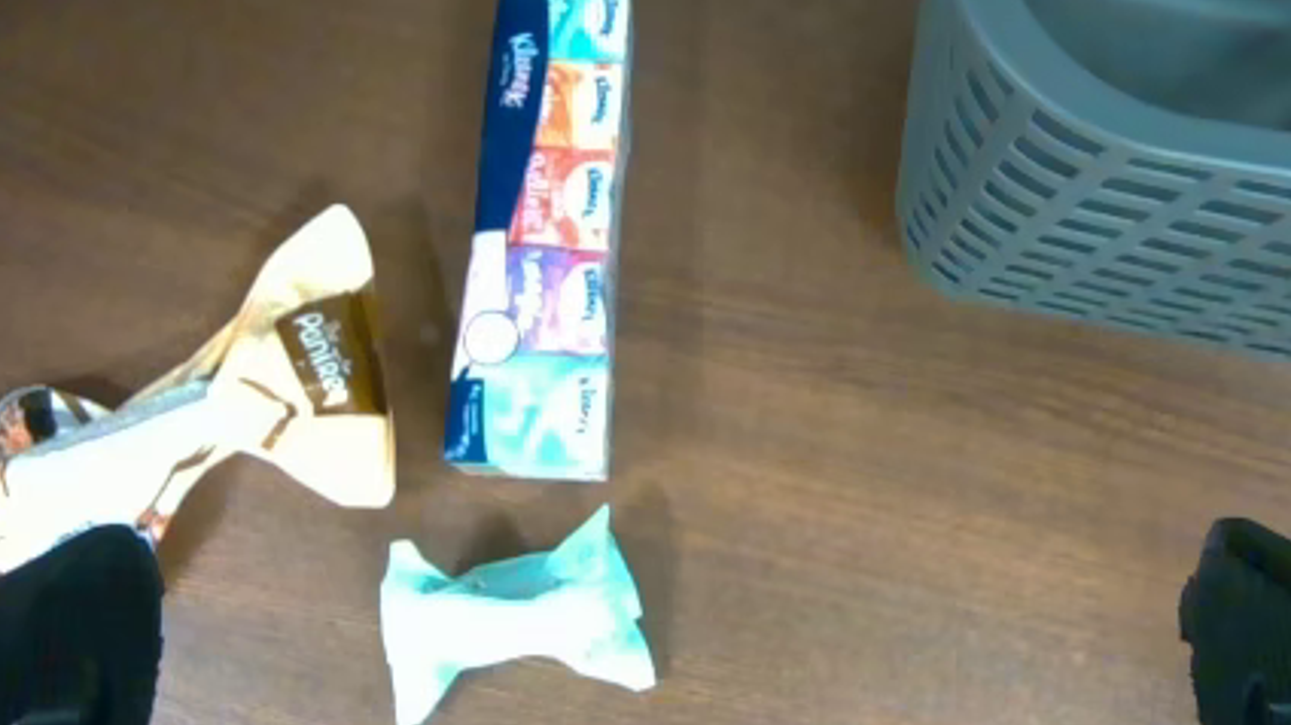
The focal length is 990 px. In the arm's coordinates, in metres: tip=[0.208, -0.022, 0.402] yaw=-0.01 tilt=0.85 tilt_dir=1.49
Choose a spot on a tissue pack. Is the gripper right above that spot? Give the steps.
Tissue pack: at (534, 339)
Where the gripper would land: (640, 626)
Error right in the picture ≈ -0.055 m
Error up in the picture ≈ 0.125 m
Picture right, in the arm's axes = (cos(yaw), sin(yaw)) = (cos(-0.01), sin(-0.01)) = (1.000, -0.010)
Picture up, in the arm's axes = (-sin(yaw), cos(yaw)) = (0.010, 1.000)
Move = error right × picture right + error up × picture up = -0.055 × (1.000, -0.010) + 0.125 × (0.010, 1.000) = (-0.054, 0.126) m
New position = tip + move = (0.208, -0.022) + (-0.054, 0.126) = (0.154, 0.104) m
Length of the move = √((-0.054)² + 0.126²) = 0.137 m
Lined up (within 0.02 m)? 0.137 ≥ 0.02, so no
